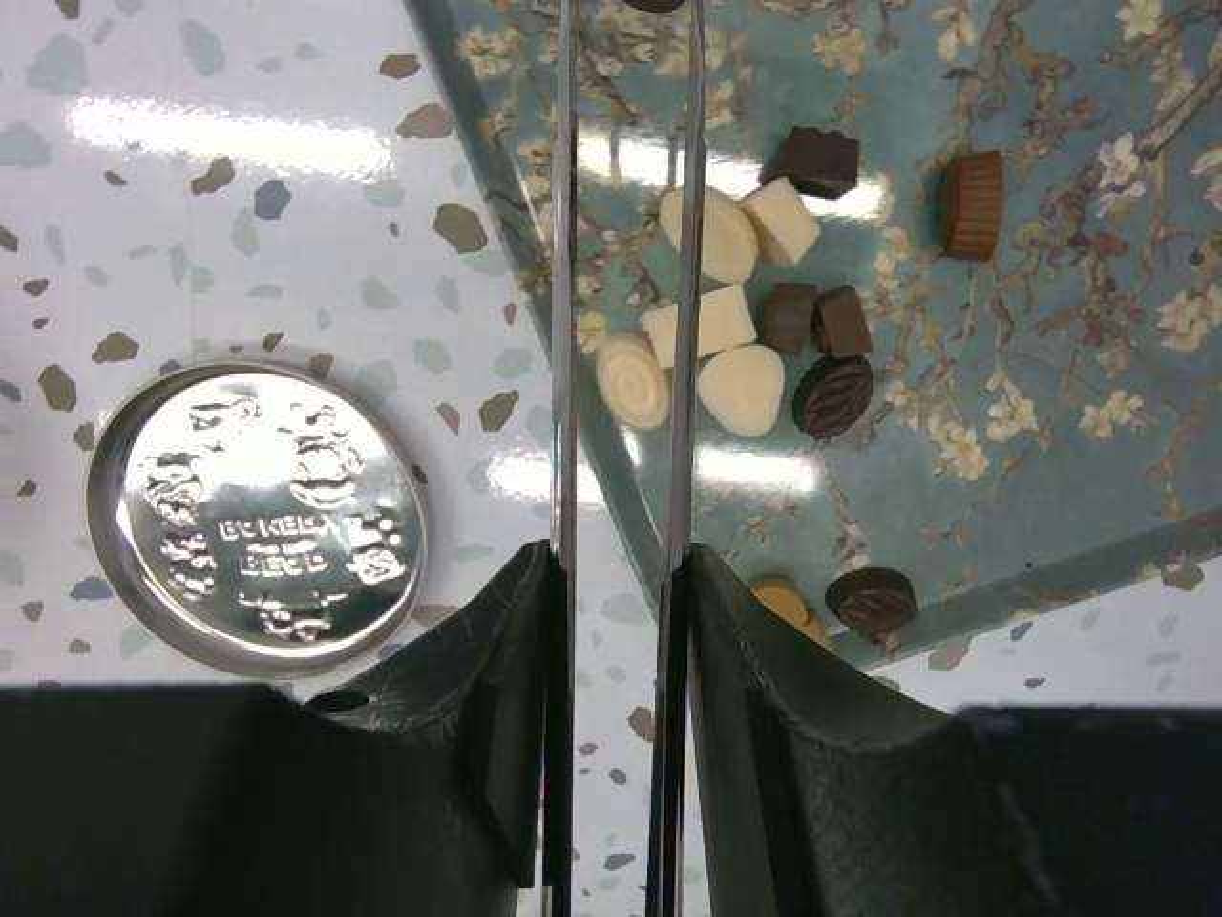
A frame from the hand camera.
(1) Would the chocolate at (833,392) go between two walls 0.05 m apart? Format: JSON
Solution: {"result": true}
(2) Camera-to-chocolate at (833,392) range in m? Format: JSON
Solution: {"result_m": 0.276}
